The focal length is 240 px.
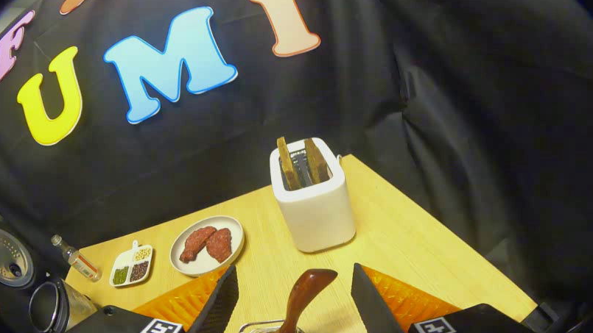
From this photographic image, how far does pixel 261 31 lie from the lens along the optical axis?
60.1 centimetres

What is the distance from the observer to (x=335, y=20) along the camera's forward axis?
0.646 metres

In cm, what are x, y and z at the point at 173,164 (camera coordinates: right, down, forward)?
(-37.7, -0.9, 65.5)

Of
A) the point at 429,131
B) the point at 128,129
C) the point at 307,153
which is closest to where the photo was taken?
the point at 307,153

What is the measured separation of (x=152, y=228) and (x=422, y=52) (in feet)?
3.677

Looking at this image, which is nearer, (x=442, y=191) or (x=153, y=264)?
(x=153, y=264)

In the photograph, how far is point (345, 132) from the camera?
0.795 m

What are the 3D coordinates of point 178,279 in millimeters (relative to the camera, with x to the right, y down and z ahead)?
(-268, 292, 430)

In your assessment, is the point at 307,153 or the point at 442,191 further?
the point at 442,191

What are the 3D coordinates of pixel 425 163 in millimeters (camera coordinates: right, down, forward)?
(460, -14, 754)

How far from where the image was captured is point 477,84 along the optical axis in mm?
499

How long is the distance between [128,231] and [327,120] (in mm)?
848

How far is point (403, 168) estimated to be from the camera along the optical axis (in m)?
0.810

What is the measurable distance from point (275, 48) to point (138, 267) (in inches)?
32.17

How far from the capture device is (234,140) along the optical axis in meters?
0.689

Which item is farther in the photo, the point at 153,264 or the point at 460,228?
the point at 460,228

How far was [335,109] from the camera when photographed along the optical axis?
0.757 metres

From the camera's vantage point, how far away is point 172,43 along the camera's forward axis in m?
0.529

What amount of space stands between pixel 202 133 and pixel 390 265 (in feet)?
2.014

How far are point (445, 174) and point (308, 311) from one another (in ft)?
2.269

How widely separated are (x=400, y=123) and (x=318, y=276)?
0.758 metres

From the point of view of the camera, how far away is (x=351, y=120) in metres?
0.783

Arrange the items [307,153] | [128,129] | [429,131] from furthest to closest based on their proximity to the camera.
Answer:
[429,131]
[128,129]
[307,153]
